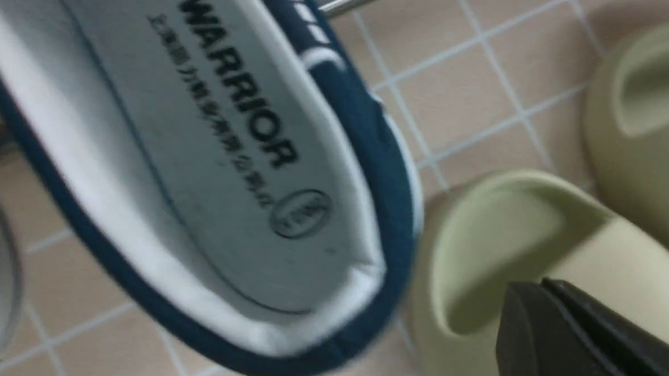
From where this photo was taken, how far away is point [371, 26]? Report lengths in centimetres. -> 24.2 centimetres
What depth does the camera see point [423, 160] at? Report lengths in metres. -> 0.235 metres
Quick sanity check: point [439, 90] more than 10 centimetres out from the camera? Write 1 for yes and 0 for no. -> 1
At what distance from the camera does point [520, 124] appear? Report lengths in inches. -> 9.4 inches
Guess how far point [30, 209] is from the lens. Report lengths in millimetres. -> 232 millimetres
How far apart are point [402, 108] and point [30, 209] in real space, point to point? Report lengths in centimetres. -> 17.5 centimetres
